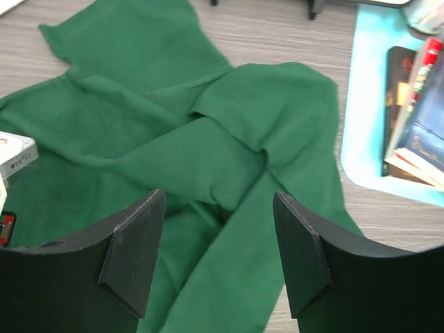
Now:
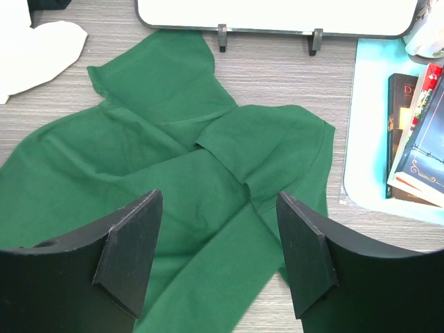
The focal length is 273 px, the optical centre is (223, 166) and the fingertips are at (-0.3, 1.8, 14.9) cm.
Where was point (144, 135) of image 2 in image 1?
[129, 107]
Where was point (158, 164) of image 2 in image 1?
[155, 140]
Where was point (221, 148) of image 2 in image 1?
[226, 114]
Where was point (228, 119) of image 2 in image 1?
[227, 81]
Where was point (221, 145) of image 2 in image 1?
[225, 111]
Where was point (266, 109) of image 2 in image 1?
[268, 67]
